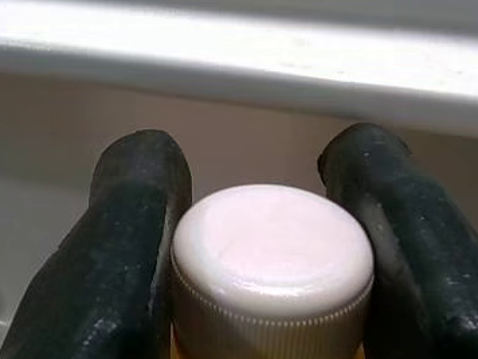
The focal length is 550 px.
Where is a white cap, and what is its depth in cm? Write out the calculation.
Pixel: (273, 264)
Opposite edges: (175, 295), (367, 295)
Apparent span = 367 - 175 = 192 px
Actual span ≈ 2.4 cm
Depth = focal length * actual span / apparent span = 550 * 2.4 / 192 = 6.9 cm
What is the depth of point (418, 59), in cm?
10.5
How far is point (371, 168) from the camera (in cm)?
8.1
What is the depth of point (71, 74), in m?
0.117
